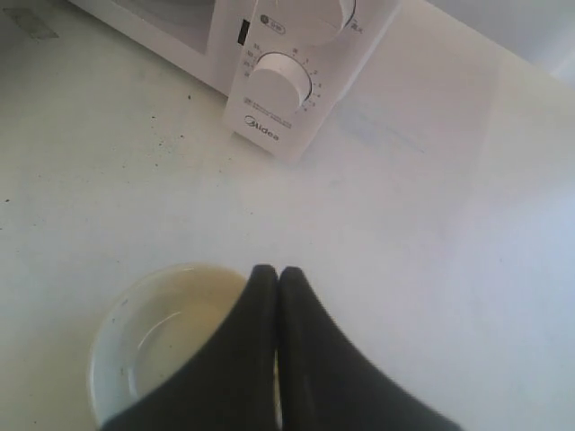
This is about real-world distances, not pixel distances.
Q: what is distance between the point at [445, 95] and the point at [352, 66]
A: Looks like 31.0 centimetres.
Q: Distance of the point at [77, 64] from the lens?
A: I'd estimate 45.0 centimetres.
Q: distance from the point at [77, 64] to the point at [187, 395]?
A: ~46.2 centimetres
